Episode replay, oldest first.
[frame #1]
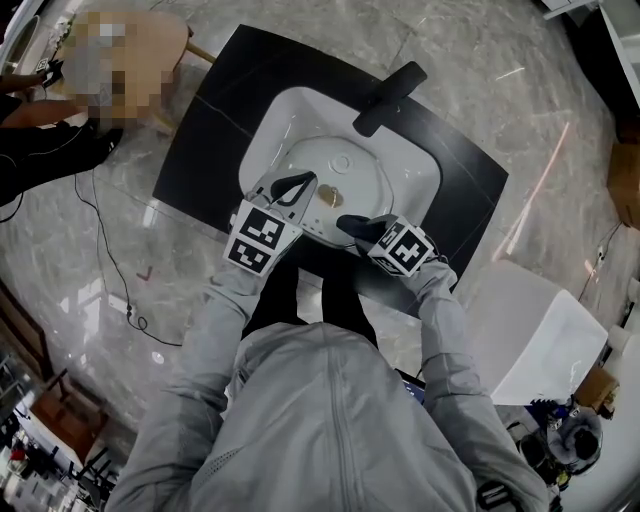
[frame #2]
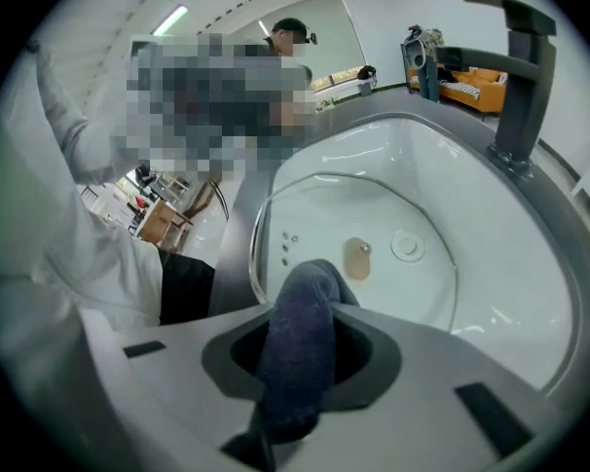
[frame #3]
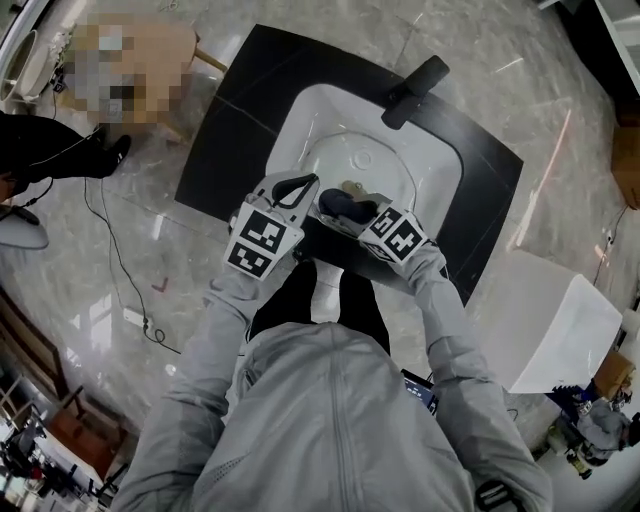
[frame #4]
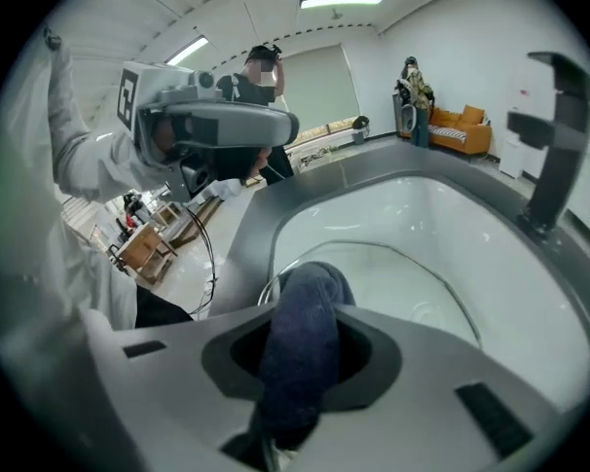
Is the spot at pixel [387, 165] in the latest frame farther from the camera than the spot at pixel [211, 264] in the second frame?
no
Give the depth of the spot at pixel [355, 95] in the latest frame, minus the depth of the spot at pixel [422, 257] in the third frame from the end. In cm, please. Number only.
215.4
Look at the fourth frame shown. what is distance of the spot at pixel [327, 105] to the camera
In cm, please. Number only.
260.9
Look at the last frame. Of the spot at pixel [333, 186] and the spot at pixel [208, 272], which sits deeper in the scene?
spot at pixel [208, 272]
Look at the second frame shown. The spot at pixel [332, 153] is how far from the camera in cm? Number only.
27.9
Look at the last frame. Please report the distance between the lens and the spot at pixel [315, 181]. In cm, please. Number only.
31.3
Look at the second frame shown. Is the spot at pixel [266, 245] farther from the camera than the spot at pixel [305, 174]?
no
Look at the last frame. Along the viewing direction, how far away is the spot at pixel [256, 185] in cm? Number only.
320.9
